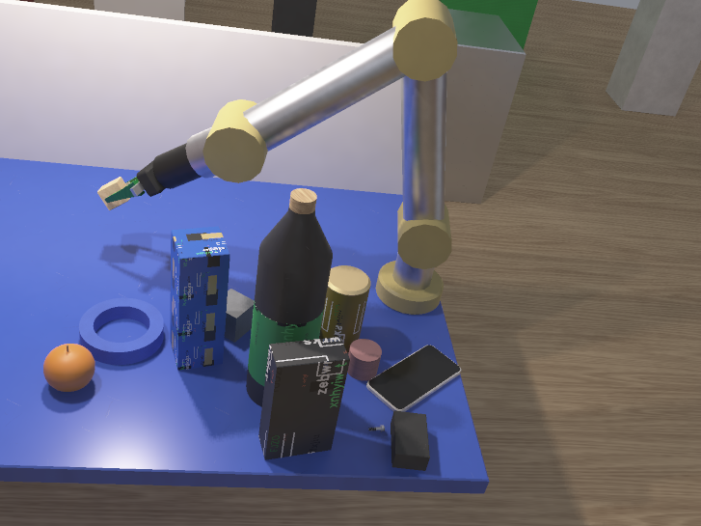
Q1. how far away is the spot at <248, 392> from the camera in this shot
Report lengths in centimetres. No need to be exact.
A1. Around 99 centimeters.

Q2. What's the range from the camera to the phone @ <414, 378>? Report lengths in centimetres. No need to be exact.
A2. Around 105 centimeters.

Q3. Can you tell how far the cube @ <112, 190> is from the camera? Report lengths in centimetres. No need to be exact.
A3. Around 111 centimeters.

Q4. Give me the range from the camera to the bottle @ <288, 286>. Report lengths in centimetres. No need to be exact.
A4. Around 85 centimeters.

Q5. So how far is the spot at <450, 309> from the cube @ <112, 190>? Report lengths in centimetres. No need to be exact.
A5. Around 130 centimeters.

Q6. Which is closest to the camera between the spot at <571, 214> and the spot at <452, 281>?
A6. The spot at <452, 281>.

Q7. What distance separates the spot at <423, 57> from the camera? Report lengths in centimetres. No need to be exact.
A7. Around 93 centimeters.

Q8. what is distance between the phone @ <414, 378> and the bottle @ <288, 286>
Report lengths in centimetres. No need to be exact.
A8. Around 29 centimeters.

